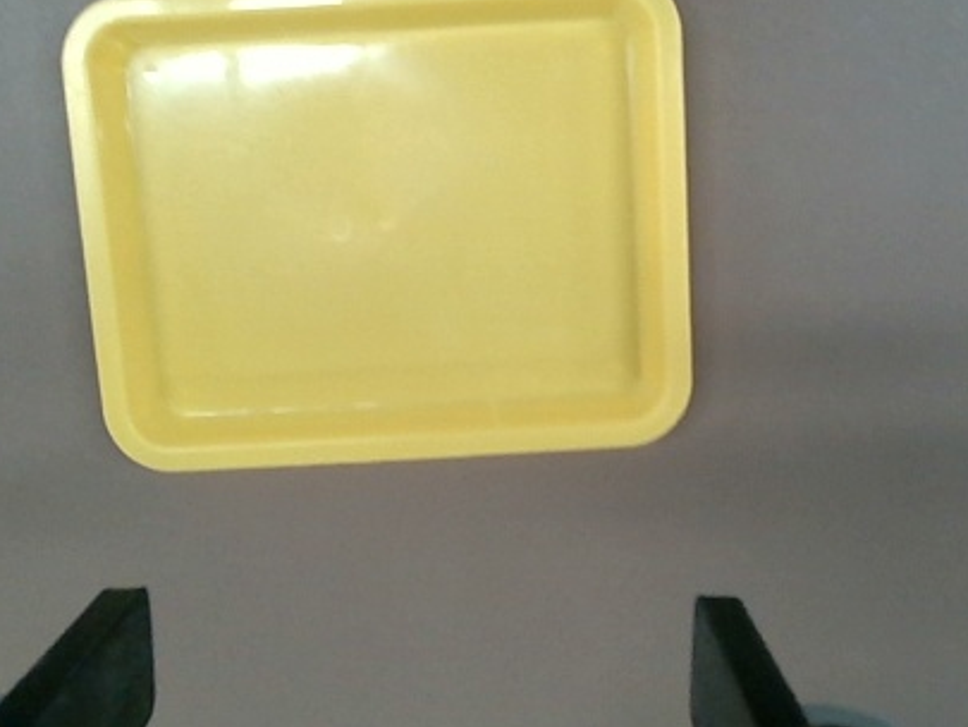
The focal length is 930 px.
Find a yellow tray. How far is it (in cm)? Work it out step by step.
Location: (381, 206)
Edge pixels: (81, 238), (685, 200)
Span in the image = √((685 - 81)² + (238 - 200)²) = 605 px
True span ≈ 33.3 cm
Distance = focal length × true span / span in the image = 930 × 33.3 / 605 = 51.2 cm
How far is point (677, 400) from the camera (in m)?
0.526
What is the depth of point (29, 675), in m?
0.121
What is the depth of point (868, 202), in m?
0.531
